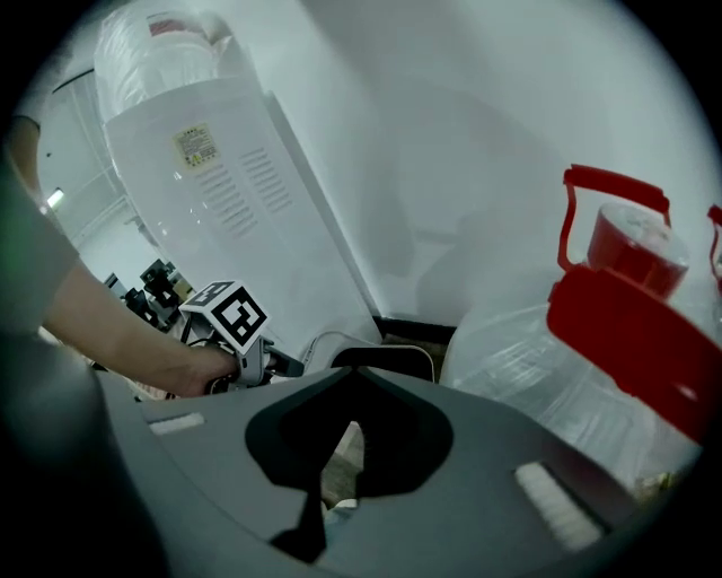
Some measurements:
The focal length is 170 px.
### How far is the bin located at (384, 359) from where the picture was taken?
39.9 centimetres

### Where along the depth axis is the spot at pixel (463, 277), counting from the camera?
32.5 centimetres

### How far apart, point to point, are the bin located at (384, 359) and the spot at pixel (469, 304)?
24.6 centimetres

